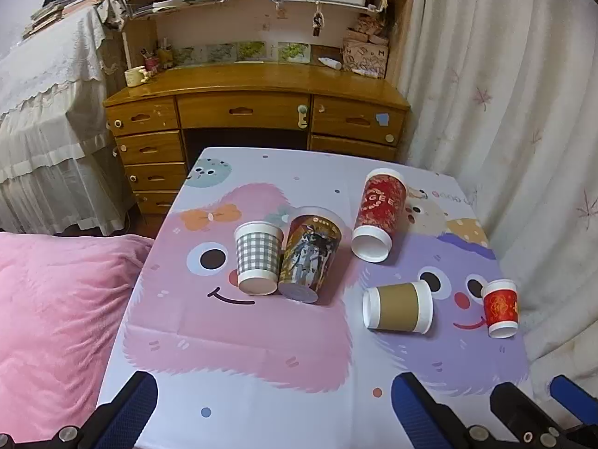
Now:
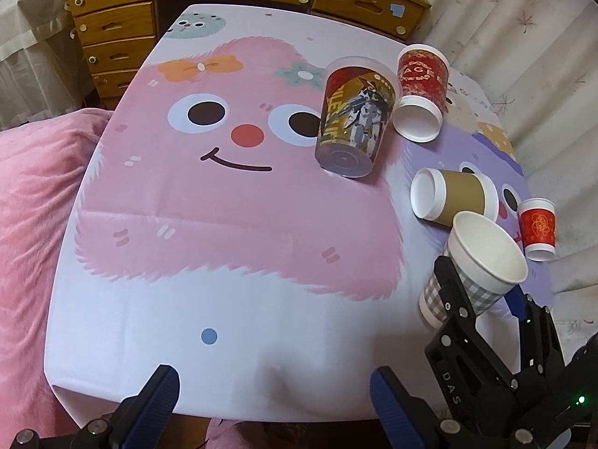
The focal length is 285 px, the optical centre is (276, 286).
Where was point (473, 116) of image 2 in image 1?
[442, 216]
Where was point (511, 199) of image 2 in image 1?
[476, 287]
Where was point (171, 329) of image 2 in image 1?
[182, 405]
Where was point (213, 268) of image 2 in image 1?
[212, 369]
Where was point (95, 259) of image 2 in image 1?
[136, 357]
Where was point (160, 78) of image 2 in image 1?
[181, 226]
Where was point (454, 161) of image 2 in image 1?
[412, 270]
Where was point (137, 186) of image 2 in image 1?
[166, 312]
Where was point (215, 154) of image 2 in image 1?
[217, 292]
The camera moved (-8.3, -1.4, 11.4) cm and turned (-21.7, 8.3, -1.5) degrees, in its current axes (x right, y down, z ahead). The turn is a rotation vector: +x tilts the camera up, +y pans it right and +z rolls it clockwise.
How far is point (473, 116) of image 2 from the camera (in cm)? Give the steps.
Match in image 1: (442, 216)
Lens distortion: too large to triangulate
Depth ≈ 36.9 cm
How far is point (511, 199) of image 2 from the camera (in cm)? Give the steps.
Match in image 1: (476, 287)
Lens distortion: too large to triangulate
Depth ≈ 33.1 cm
